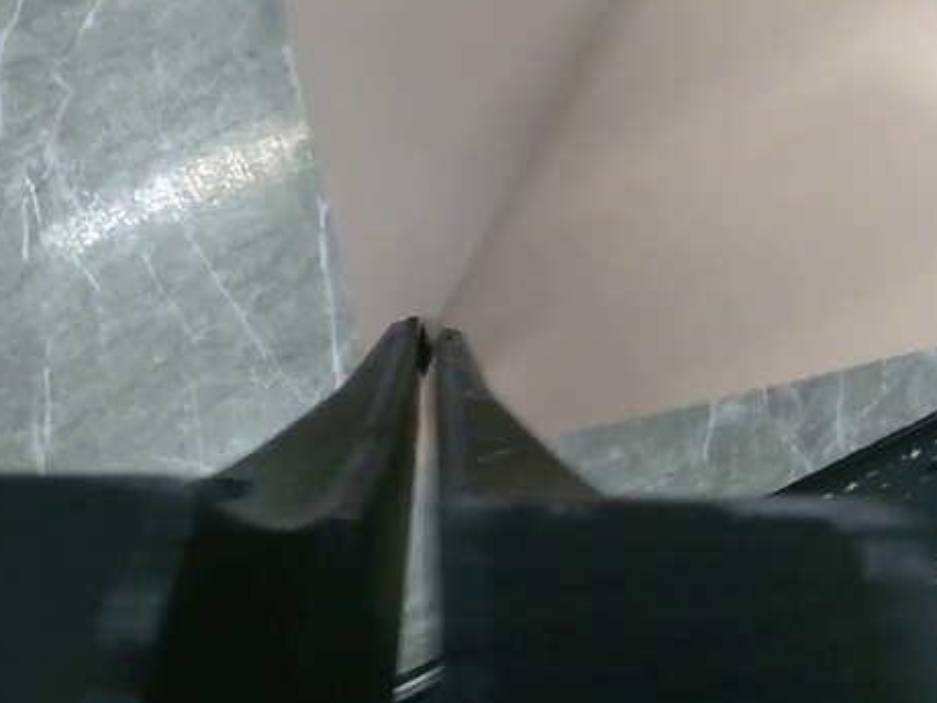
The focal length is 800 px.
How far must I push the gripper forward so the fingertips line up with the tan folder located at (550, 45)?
roughly 0.14m

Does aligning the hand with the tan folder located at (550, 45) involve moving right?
yep

